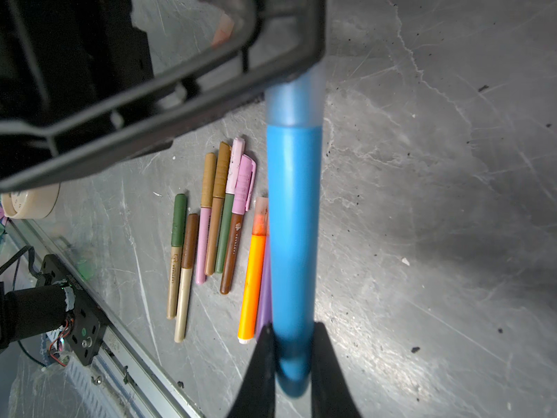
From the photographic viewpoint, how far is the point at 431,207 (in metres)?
0.172

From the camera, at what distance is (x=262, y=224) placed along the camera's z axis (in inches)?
9.01

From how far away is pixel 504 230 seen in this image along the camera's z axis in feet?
0.496

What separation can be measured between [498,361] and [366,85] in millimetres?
215

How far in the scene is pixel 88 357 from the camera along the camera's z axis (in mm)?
350

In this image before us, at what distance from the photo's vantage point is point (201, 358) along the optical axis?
0.269 m

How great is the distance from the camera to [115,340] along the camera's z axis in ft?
1.119

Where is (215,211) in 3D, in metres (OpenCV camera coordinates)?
(-0.067, 0.002, 0.258)

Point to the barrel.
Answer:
(293,282)

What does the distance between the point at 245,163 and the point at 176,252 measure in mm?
132

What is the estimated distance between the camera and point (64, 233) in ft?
1.411

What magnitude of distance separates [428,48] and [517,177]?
0.371 feet

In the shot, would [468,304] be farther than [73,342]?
No

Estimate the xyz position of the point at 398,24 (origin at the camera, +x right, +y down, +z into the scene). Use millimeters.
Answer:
(103, -147, 190)

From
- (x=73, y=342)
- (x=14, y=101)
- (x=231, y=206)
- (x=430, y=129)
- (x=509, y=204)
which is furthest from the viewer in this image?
(x=73, y=342)

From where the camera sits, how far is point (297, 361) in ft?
0.267

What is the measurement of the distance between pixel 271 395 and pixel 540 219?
0.192 meters

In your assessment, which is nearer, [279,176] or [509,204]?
[279,176]
